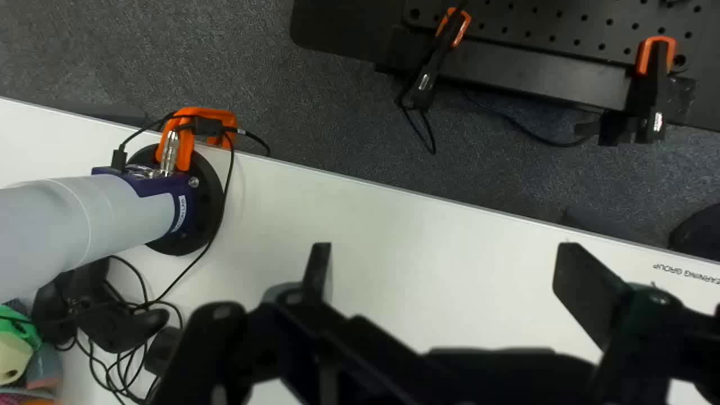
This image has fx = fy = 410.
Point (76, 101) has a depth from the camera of 1541 millimetres.
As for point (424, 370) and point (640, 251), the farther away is point (640, 251).
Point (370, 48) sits 543 millimetres from the camera.
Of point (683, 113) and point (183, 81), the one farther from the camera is point (183, 81).
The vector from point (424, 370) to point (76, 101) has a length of 1859 millimetres.
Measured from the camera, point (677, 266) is 472 millimetres away.
